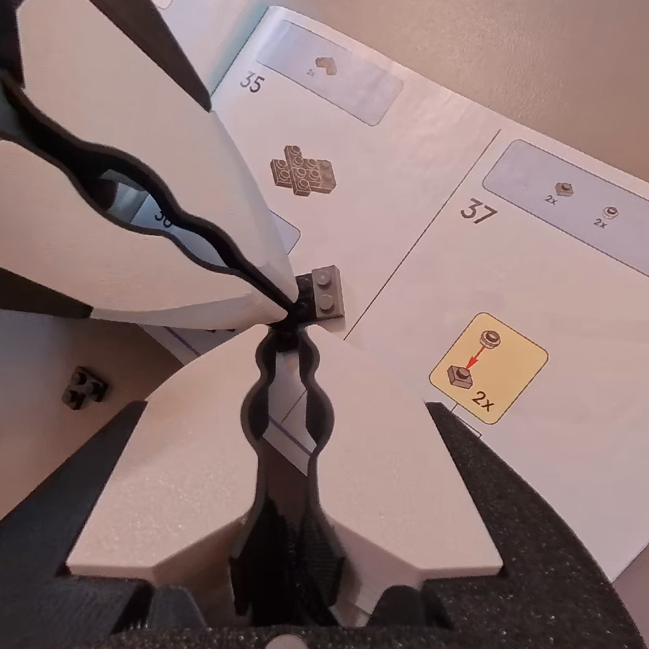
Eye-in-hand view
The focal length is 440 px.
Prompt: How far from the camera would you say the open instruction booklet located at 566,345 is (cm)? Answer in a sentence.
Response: From where the picture was taken, the open instruction booklet located at 566,345 is about 12.9 cm away.

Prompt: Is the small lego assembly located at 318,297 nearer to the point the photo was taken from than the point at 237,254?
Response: nope

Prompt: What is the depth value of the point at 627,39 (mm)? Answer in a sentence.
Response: The point at 627,39 is at a depth of 139 mm.

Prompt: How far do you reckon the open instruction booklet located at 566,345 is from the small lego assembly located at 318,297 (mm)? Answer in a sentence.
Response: From the open instruction booklet located at 566,345 to the small lego assembly located at 318,297 it is 73 mm.

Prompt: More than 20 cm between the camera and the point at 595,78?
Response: nope

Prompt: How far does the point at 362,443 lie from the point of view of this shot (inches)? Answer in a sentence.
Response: Relative to the camera, the point at 362,443 sits at a depth of 3.3 in.

